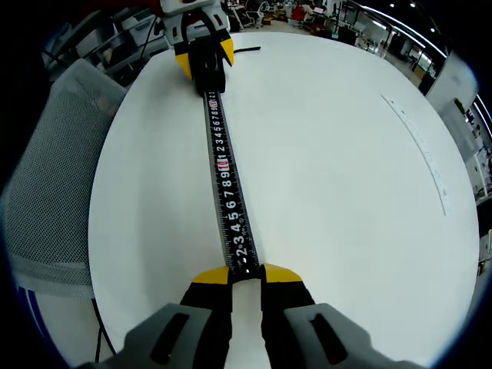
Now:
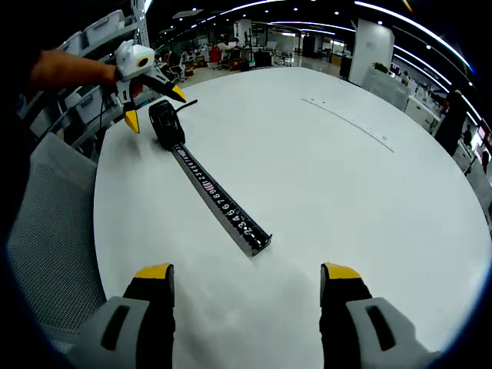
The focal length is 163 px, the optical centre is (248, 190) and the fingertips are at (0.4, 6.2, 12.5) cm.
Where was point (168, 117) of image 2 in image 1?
[209, 58]
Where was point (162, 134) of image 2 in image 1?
[200, 75]
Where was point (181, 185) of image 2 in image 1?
[198, 141]
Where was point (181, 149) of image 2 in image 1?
[215, 100]
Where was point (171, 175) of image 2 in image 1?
[193, 125]
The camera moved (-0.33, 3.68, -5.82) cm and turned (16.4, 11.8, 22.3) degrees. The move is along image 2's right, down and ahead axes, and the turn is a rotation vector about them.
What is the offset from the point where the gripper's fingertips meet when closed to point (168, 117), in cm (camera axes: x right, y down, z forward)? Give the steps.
In image 1: (209, 58)
Lens distortion: too large to triangulate
Depth by eye ≈ 23.7 cm
Right of the camera ≈ -13.8 cm
Down from the camera ≈ -12.7 cm
Offset = (right, down, depth) - fingertips = (-13.8, -12.7, 23.7) - (0.4, 6.2, 12.5) = (-14.2, -18.9, 11.2) cm
Would closing now pinch that exact spot? no
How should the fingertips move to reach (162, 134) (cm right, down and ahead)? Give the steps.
In image 1: (200, 75)
Lens distortion: too large to triangulate
Depth by eye ≈ 25.0 cm
Right of the camera ≈ -15.3 cm
Down from the camera ≈ -10.0 cm
Offset = (right, down, depth) - fingertips = (-15.3, -10.0, 25.0) - (0.4, 6.2, 12.5) = (-15.7, -16.2, 12.5) cm
Would closing now pinch that exact spot? no
